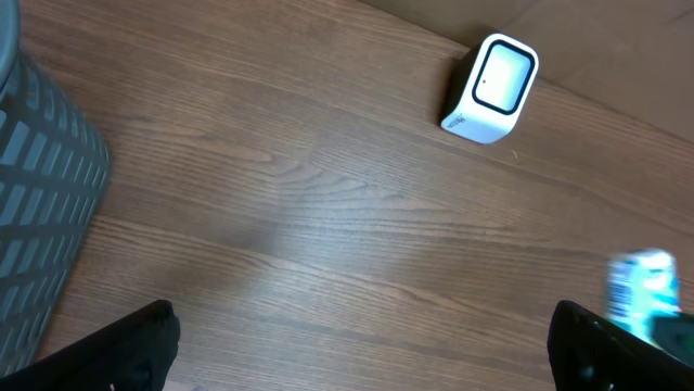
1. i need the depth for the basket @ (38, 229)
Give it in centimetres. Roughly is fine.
about 26 centimetres
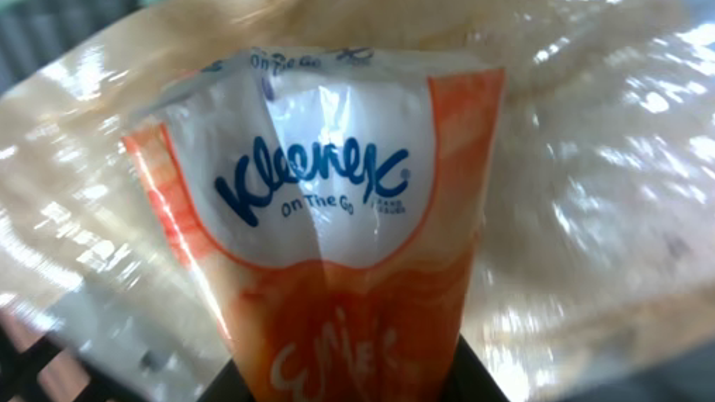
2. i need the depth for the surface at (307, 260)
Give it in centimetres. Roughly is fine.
about 7 centimetres
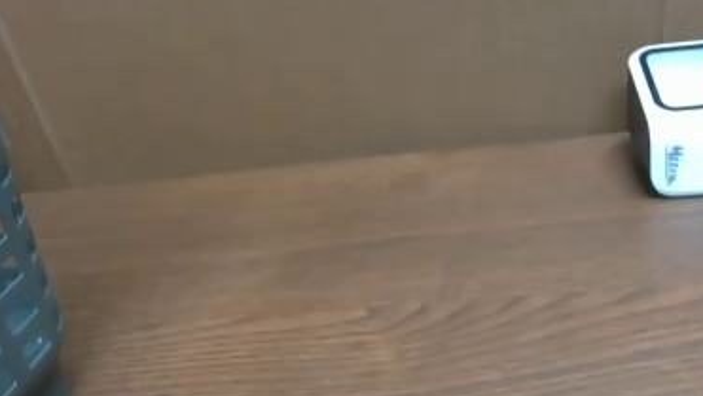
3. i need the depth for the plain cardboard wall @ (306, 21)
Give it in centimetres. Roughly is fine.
about 61 centimetres
